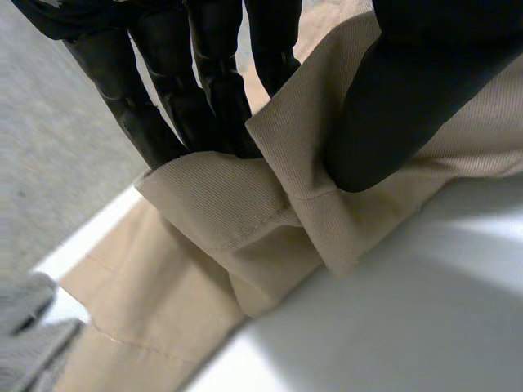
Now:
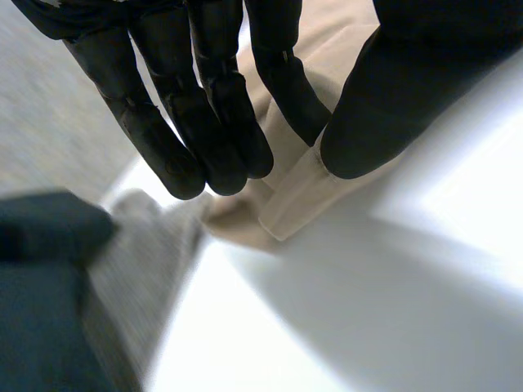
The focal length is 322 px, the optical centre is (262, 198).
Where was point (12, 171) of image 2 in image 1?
out of view
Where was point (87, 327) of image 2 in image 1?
out of view
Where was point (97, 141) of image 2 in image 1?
[48, 193]
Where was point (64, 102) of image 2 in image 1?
[17, 147]
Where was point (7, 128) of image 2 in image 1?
out of view
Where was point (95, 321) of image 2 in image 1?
out of view
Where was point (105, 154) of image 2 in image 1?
[54, 208]
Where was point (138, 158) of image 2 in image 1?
[94, 217]
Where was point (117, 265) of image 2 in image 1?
out of view
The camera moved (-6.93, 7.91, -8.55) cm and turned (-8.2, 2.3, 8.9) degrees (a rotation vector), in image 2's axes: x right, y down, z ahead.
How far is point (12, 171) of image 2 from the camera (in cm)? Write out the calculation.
Match in image 1: out of view, so can't triangulate
Depth ≈ 53.1 cm
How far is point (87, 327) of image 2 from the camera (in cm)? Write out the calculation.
Match in image 1: out of view, so can't triangulate
Depth ≈ 23.7 cm
